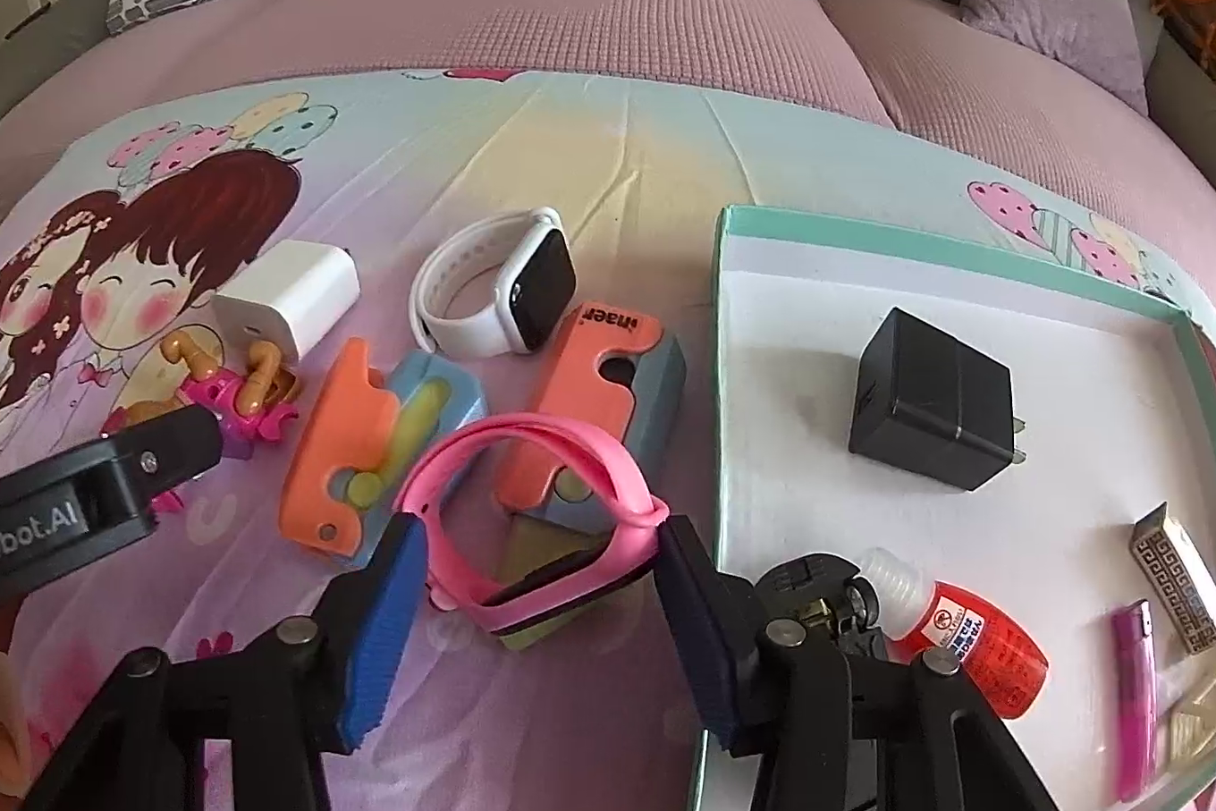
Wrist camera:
[request] check: width of the white watch located at (527, 244) < 4.2 inches?
[reply] Yes.
[request] Could you work out the distance between the black adapter located at (934, 401) and the cartoon-print sheet located at (472, 793)? Give it in inches. Just the number.
[reply] 6.6
